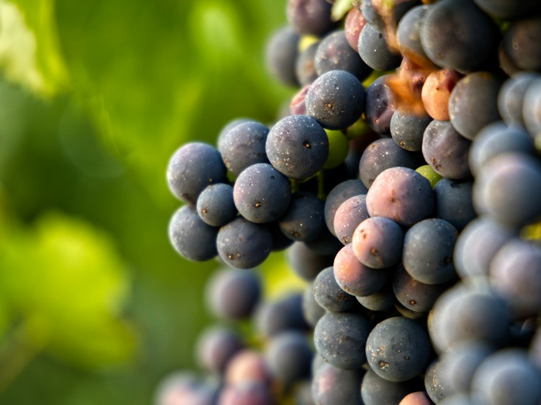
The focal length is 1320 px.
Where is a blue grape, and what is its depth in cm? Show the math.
Position in the image: (458, 34)
Opposite edges: (427, 11), (490, 57)
Apparent size = sqrt((490 - 427)^2 + (57 - 11)^2) = 78 px
Real size ≈ 1.4 cm
Depth = focal length * real size / apparent size = 1320 * 1.4 / 78 = 23.7 cm
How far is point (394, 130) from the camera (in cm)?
25.5
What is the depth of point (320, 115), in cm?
25.6
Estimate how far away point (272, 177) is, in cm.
25.3
